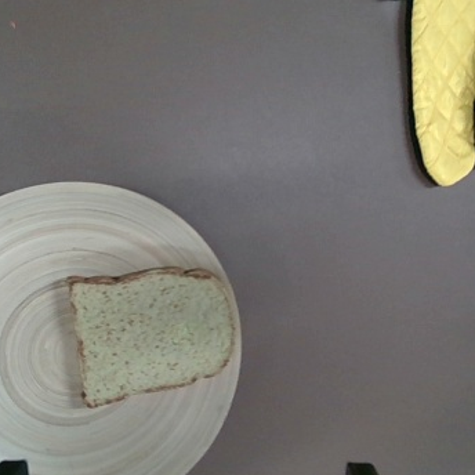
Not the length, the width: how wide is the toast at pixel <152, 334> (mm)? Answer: 146 mm
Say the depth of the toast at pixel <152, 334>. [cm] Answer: 48.6 cm
